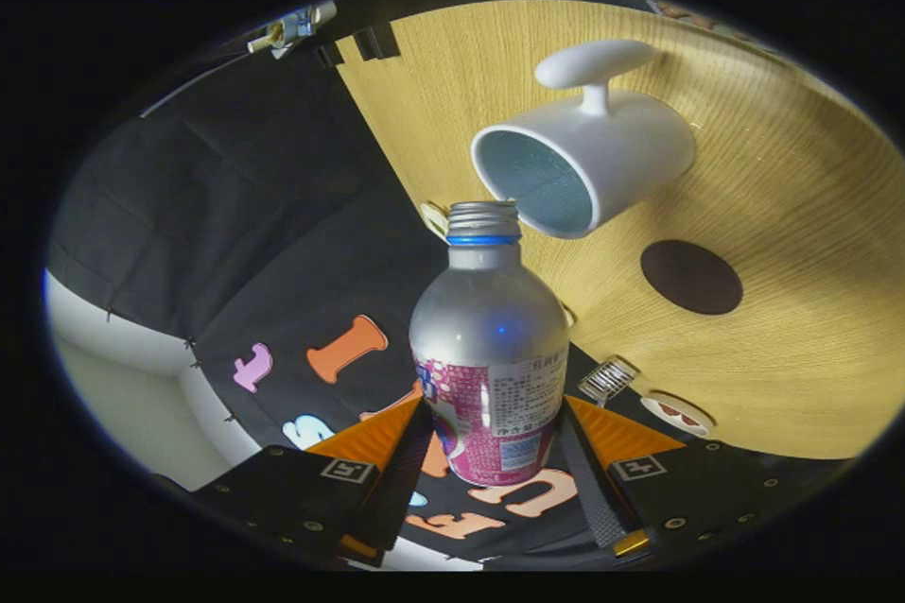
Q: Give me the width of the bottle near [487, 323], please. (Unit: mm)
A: 56
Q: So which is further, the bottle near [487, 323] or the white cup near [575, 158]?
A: bottle
